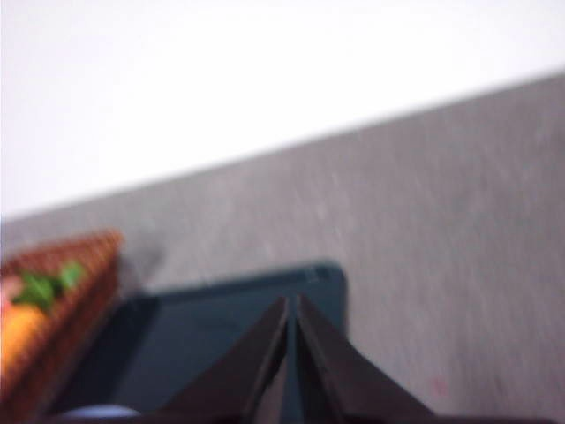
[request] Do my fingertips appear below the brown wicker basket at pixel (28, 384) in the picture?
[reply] no
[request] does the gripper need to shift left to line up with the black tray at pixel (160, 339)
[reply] yes
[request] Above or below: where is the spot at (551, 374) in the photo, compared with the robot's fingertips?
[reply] below
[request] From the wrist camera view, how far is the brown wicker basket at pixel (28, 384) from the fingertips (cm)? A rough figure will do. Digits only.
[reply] 34
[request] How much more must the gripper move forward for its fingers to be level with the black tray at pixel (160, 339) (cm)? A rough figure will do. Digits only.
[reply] 19
